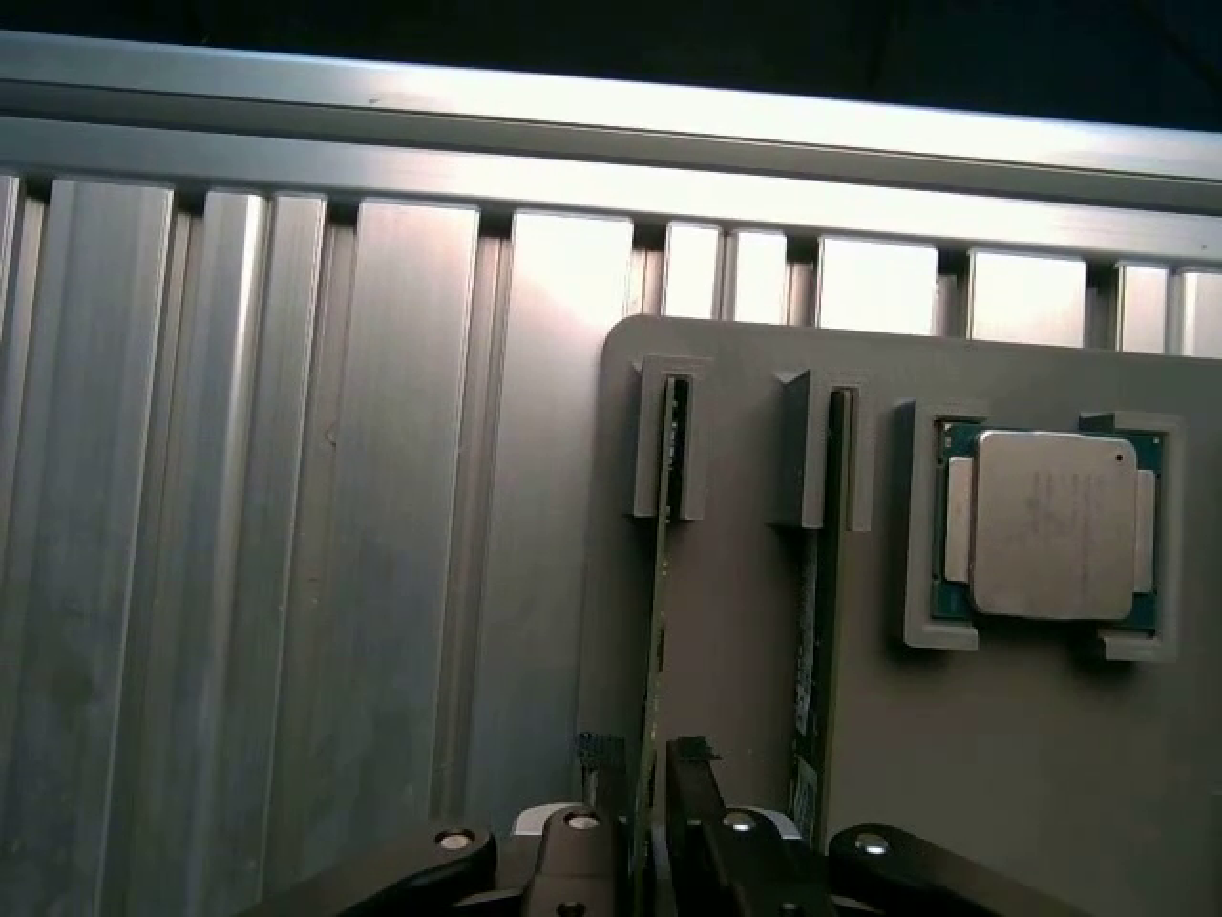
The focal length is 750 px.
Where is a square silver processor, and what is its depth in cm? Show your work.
Location: (1054, 526)
Edge pixels: (1050, 617), (1057, 434)
Apparent size = sqrt((1057 - 1050)^2 + (617 - 434)^2) = 183 px
Actual size: about 4.2 cm
Depth = focal length * actual size / apparent size = 750 * 4.2 / 183 = 17.2 cm
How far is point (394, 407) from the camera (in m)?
0.191
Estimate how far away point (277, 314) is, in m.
0.191
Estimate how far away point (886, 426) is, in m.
0.185
